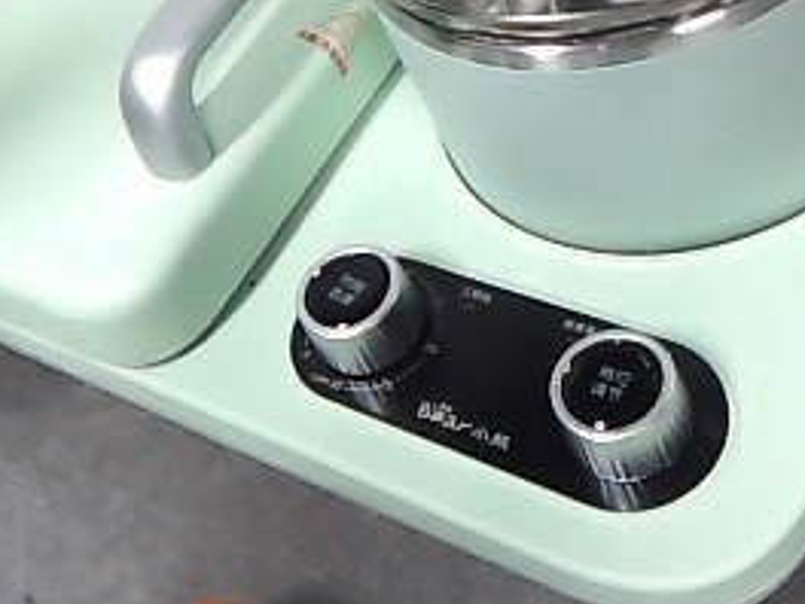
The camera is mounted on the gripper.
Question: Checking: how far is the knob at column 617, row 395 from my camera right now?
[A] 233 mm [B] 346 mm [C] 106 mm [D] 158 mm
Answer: B

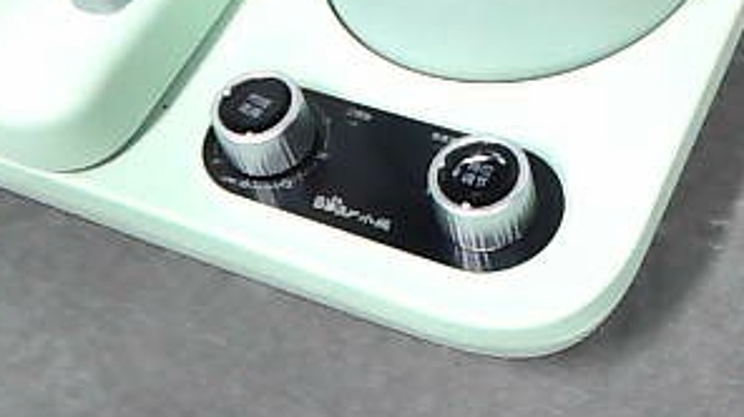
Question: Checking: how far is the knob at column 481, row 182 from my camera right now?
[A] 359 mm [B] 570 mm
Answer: A

